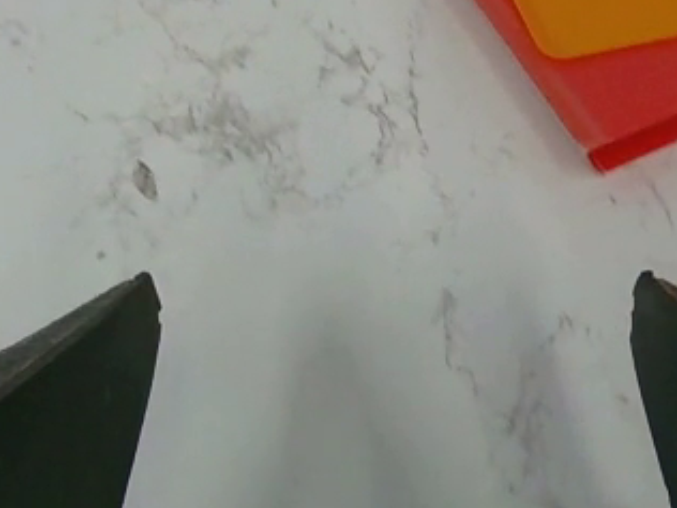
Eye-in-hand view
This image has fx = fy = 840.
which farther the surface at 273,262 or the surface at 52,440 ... The surface at 273,262
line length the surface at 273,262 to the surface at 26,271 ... 6 centimeters
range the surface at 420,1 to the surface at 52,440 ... 20 centimeters
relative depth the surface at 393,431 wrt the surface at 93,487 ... 8 centimeters
